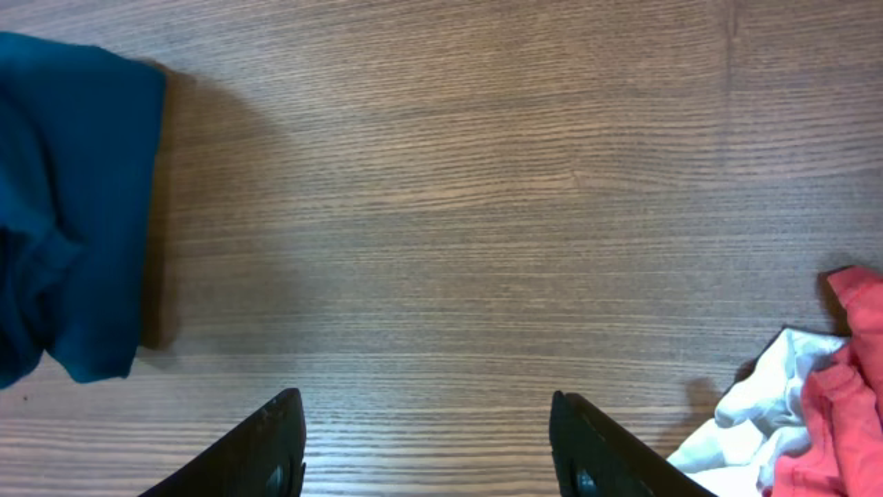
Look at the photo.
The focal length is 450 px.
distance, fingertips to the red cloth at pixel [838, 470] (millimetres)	250
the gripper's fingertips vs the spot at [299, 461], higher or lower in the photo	higher
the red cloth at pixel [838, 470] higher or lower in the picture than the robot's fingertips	lower
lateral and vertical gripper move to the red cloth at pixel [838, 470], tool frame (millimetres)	200 to the right / 122 down
